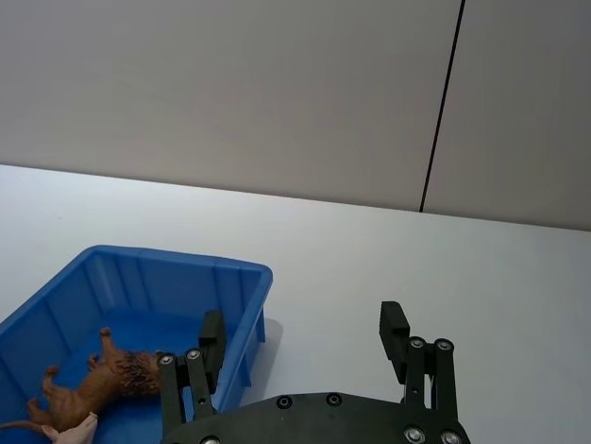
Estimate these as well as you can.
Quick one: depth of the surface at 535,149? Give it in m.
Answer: ~0.462 m
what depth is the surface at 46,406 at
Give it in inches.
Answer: ~11.3 in
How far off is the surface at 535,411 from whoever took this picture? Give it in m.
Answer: ~0.287 m
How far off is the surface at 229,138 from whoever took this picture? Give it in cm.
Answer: ~55.2 cm
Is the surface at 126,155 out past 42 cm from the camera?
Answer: yes
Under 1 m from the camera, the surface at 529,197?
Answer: yes
